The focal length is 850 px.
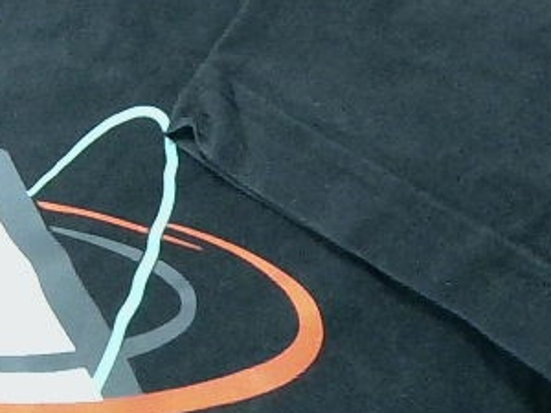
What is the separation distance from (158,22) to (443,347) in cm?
13.5

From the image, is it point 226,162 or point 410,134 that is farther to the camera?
point 226,162

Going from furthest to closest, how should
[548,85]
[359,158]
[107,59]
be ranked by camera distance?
[107,59] > [359,158] > [548,85]

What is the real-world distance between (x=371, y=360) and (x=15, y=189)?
0.131 meters

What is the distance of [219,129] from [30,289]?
0.266 feet

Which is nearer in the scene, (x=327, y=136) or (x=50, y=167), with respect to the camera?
(x=327, y=136)

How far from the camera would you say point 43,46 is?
0.285 meters

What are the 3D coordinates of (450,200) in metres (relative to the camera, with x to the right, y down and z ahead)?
(0.046, -0.001, 0.222)

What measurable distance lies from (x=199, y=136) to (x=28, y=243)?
6.9 centimetres

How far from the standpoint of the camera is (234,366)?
0.246 m

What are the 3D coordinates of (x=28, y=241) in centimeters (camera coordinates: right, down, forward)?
(-7.9, 1.1, 27.6)

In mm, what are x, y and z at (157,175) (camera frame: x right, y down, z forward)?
(-37, -10, 264)

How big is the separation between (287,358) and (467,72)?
0.308ft

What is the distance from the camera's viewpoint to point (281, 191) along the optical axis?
0.246 m

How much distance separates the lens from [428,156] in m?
0.227

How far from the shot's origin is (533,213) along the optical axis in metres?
0.209

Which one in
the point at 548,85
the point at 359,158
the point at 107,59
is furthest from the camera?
the point at 107,59

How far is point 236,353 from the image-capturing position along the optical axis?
246 millimetres

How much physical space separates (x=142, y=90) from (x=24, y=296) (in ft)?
0.248

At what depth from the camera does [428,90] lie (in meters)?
0.231

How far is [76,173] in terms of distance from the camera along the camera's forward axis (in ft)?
0.900

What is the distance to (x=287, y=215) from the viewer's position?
24.6cm

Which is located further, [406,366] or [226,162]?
[226,162]
